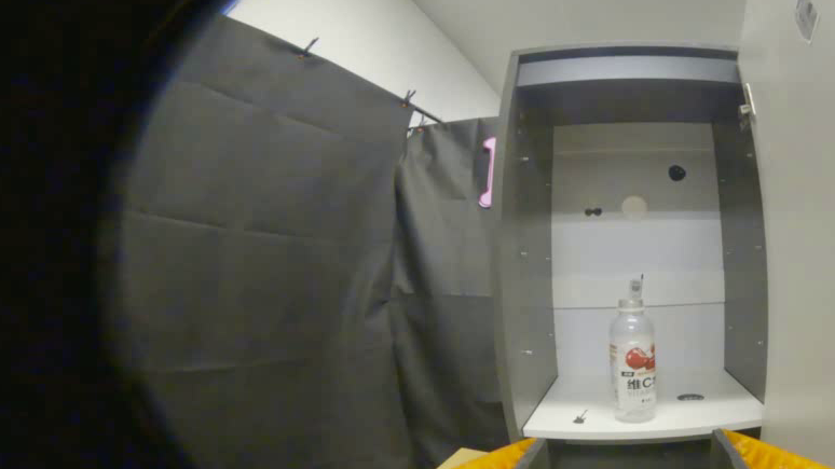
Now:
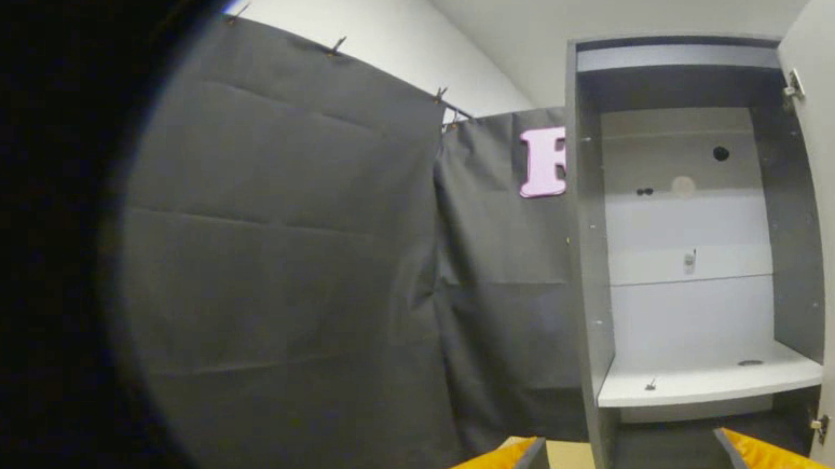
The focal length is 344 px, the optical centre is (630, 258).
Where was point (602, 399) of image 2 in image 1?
[528, 428]
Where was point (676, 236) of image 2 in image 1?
[624, 260]
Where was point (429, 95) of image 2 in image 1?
[398, 98]
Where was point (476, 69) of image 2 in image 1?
[453, 72]
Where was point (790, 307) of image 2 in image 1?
[740, 339]
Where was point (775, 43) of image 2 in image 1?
[735, 55]
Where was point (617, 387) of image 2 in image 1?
[547, 416]
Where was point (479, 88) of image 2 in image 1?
[454, 92]
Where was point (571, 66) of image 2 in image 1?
[511, 79]
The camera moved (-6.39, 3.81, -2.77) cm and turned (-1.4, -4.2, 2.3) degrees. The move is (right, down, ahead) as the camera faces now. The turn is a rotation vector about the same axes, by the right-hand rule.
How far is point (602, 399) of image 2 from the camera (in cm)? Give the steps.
In image 1: (528, 428)
Lens distortion: too large to triangulate
Depth ≈ 45.8 cm
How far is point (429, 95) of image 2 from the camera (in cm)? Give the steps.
In image 1: (398, 98)
Lens distortion: too large to triangulate
Depth ≈ 114.2 cm
